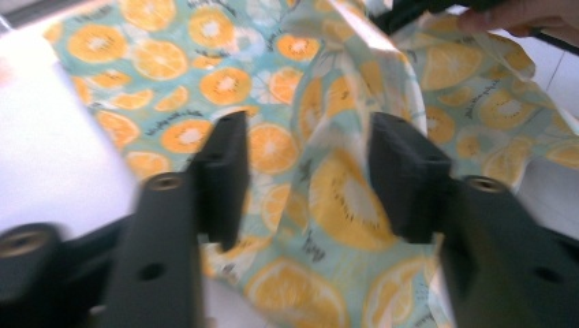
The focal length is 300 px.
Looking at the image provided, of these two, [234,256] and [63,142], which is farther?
[63,142]

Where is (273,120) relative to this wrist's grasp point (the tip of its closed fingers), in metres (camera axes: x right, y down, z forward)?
(-0.024, -0.041, 0.158)

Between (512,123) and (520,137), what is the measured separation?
0.01 meters

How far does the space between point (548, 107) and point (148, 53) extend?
14.06 inches

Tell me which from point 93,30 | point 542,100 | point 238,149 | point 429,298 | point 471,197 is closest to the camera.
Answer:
point 471,197

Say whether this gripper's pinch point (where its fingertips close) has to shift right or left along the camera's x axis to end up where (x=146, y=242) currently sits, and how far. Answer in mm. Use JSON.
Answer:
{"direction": "left", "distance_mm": 40}

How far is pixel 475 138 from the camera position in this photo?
257 millimetres

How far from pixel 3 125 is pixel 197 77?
0.16 m

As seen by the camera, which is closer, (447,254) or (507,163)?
(447,254)

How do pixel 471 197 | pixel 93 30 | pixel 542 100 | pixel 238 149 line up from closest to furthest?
pixel 471 197 < pixel 238 149 < pixel 542 100 < pixel 93 30

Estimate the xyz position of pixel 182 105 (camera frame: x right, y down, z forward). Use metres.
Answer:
(-0.096, -0.052, 0.266)

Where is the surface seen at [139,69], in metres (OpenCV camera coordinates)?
(-0.143, -0.091, 0.281)

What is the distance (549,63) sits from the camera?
38.3cm

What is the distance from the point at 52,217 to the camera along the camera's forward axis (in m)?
0.21

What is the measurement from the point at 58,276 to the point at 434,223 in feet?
0.31

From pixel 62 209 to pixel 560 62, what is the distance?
0.57 metres

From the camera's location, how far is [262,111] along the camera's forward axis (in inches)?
10.82

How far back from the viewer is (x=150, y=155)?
9.45 inches

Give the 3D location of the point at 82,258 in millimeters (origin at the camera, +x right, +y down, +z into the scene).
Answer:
(-49, 23, 70)

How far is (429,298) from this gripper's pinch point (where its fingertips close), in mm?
146

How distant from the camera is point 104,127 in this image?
250 millimetres

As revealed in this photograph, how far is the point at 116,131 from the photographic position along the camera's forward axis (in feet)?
0.81

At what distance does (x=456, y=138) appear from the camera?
0.26 m

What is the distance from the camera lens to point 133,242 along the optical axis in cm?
6.1

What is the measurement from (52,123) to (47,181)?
57 millimetres

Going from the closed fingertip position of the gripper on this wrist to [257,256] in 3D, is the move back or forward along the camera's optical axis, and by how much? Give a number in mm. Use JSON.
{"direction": "forward", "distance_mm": 86}

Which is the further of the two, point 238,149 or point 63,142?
point 63,142
